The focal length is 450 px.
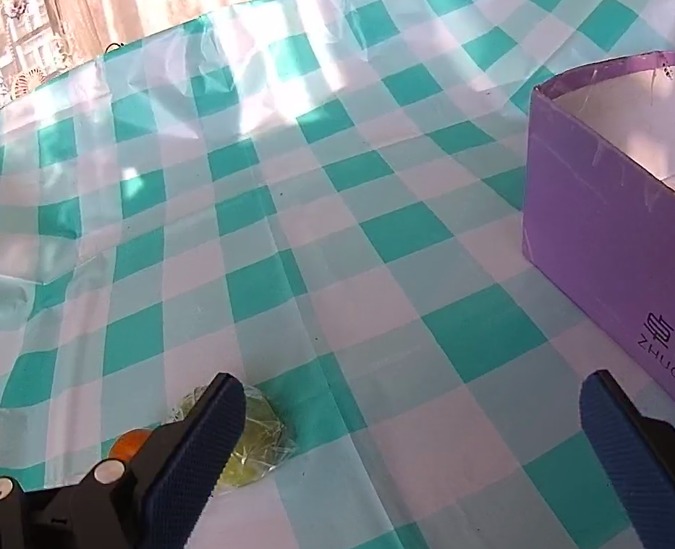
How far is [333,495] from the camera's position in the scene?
202 millimetres

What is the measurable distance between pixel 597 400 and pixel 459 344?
15.8 centimetres

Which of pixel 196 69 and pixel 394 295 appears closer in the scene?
pixel 394 295

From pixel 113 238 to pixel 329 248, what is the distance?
25.9 centimetres

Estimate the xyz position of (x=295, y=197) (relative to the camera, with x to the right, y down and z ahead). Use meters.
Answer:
(-0.040, -0.071, 0.409)

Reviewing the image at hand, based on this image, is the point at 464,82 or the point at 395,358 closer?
the point at 395,358

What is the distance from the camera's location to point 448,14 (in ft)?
1.668

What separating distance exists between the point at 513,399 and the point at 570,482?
0.183 feet

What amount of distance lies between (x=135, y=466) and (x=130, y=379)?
0.240m

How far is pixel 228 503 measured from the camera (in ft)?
0.686

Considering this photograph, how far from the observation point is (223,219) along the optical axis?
0.414 m

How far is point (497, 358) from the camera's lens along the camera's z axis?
0.775ft

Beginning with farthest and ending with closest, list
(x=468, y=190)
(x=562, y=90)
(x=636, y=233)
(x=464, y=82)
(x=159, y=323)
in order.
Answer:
(x=464, y=82), (x=468, y=190), (x=159, y=323), (x=562, y=90), (x=636, y=233)

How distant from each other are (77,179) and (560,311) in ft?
1.756

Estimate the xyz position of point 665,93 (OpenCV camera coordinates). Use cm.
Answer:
(25.9, -14.8, 26.7)

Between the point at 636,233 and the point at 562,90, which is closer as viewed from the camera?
the point at 636,233

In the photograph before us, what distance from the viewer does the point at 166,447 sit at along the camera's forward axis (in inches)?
3.25

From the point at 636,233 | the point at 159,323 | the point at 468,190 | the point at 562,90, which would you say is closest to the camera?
the point at 636,233

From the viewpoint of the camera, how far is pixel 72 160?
0.483 meters

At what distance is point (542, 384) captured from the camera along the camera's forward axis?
0.710 feet

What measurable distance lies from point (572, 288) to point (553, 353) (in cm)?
4.3

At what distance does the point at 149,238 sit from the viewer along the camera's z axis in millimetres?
421

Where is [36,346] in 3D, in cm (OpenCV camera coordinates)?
(-27.8, 6.6, 33.5)
